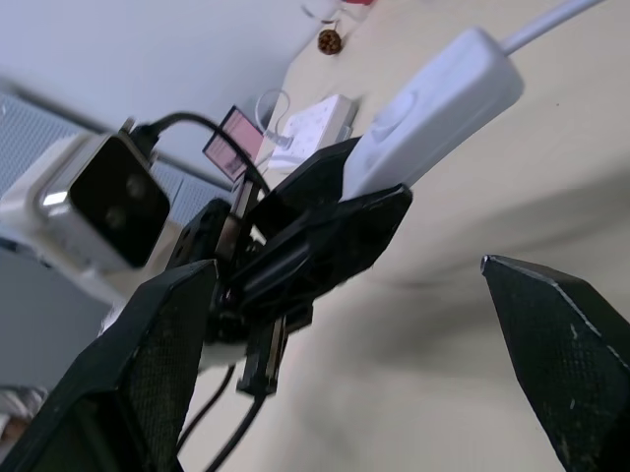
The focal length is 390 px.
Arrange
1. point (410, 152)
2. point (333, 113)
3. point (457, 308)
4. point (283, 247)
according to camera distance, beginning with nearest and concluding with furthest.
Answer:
point (410, 152) < point (283, 247) < point (457, 308) < point (333, 113)

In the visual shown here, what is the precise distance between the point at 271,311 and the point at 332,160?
6.0 cm

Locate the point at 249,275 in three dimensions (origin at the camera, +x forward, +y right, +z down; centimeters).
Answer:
(14.0, -2.2, 1.4)

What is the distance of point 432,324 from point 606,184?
0.104 meters

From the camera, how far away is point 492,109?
0.292ft

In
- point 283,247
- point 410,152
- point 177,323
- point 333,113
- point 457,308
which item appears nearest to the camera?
point 177,323

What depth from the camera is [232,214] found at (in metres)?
0.167

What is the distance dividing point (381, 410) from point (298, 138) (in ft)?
1.155

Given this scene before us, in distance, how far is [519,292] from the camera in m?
0.085

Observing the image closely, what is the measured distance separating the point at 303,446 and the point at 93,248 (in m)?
0.206

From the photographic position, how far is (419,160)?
105 millimetres

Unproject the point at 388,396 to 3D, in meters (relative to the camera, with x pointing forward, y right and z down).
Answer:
(0.220, 0.045, 0.092)

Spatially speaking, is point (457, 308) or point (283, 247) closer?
point (283, 247)

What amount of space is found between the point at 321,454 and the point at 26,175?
22.4 centimetres

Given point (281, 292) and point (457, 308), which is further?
point (457, 308)

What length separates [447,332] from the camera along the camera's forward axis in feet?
0.664

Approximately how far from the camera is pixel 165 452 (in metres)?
0.067

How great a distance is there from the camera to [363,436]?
8.82 inches

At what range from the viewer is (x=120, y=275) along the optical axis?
0.482 ft

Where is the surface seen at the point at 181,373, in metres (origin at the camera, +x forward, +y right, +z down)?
(0.076, -0.025, 0.027)

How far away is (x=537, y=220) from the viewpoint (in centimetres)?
18.3

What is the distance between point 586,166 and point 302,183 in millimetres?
129

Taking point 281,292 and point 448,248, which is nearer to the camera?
point 281,292
